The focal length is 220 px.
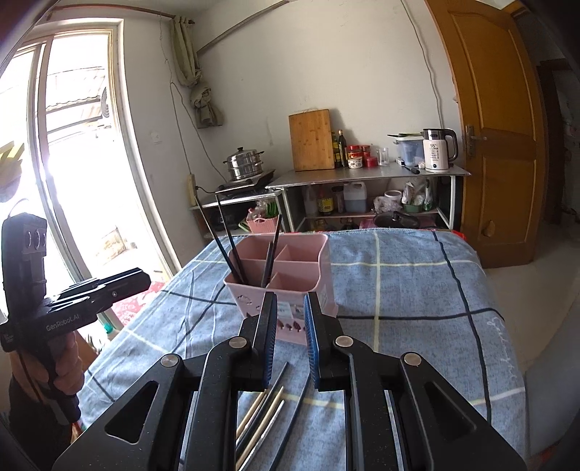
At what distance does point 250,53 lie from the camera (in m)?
1.257

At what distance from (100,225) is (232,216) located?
3021mm

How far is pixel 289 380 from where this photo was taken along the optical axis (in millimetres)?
259

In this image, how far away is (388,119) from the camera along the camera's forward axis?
1.243 metres

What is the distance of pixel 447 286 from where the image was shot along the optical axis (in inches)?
12.64

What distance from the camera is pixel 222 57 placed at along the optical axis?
4.288 feet

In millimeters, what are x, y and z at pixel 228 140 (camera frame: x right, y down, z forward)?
(-498, -862, 1676)

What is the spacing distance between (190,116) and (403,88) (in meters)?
1.575

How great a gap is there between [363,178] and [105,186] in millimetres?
3556

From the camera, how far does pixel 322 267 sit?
284mm

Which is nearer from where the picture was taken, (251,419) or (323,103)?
(251,419)

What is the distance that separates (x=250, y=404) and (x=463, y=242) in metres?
0.553

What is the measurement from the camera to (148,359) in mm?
316

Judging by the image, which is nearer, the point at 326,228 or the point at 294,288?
the point at 294,288

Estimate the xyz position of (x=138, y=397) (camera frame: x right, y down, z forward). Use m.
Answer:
(-0.048, 0.049, 0.046)

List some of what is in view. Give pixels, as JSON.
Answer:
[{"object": "window", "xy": [72, 163]}]

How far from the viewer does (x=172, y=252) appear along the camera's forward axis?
1418mm

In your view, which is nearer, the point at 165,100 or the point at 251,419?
the point at 251,419
